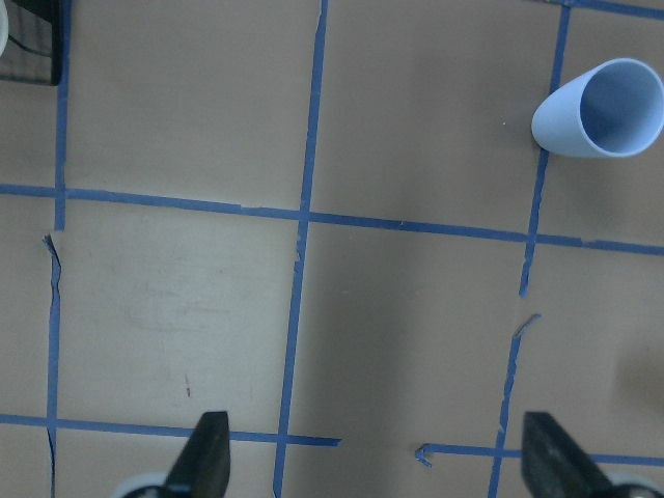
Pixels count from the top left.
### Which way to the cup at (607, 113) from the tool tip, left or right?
Right!

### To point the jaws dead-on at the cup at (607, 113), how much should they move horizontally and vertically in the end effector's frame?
Right 24.4 cm / up 15.5 cm.

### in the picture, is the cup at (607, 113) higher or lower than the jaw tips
Higher.

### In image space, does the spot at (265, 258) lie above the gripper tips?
Yes.

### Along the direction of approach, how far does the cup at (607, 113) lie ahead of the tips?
Approx. 30.7 cm.

